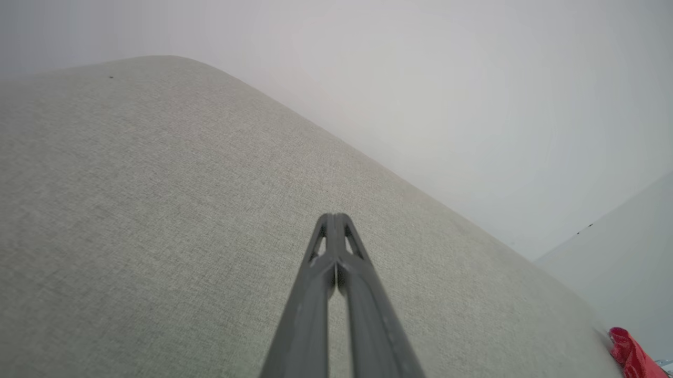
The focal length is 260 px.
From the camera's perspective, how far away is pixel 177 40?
0.562 meters

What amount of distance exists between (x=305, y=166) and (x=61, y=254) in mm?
220

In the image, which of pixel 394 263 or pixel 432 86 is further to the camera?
pixel 432 86

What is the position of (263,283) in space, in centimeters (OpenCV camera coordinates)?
(-5.1, 7.5, 18.7)

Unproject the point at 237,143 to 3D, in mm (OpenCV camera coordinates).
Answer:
(-108, -40, 287)

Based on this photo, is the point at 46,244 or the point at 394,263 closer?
the point at 46,244

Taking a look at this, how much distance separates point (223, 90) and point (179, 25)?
309 millimetres

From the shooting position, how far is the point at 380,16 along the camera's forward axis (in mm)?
486

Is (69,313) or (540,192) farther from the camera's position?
(540,192)

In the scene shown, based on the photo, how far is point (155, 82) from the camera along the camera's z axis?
318mm

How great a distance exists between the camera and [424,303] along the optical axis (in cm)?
24.8

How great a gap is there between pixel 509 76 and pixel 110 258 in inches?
25.70

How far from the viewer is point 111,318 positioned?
134 millimetres

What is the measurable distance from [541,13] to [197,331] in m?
0.662

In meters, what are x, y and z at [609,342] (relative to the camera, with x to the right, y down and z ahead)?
(0.481, 0.287, 0.421)

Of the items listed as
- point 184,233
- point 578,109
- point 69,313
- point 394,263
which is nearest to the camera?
point 69,313

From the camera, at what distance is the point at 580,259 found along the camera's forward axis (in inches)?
29.43

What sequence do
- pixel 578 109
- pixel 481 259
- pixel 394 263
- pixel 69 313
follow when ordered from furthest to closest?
pixel 578 109 → pixel 481 259 → pixel 394 263 → pixel 69 313

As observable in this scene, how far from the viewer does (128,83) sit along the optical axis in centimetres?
29.0

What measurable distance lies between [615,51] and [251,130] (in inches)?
26.15

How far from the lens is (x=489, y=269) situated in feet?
1.186

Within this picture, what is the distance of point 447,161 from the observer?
630 mm

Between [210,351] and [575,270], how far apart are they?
1042mm
